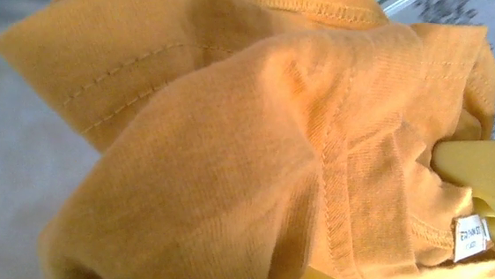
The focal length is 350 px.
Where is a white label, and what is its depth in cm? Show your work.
Pixel: (469, 238)
Endpoints: (471, 256), (473, 215)
Apparent size = sqrt((473 - 471)**2 + (256 - 215)**2) = 41 px
Actual size ~ 1.9 cm
Distance from the camera = focal length * actual size / apparent size = 350 * 1.9 / 41 = 16.2 cm
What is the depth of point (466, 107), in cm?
17.5
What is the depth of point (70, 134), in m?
0.270
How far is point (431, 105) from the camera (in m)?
0.157
